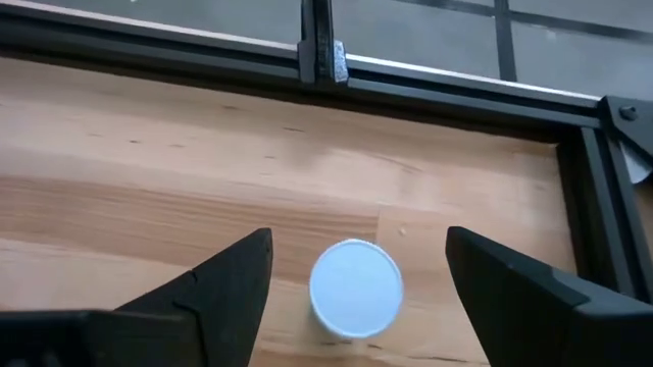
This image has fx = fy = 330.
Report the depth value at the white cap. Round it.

0.09 m

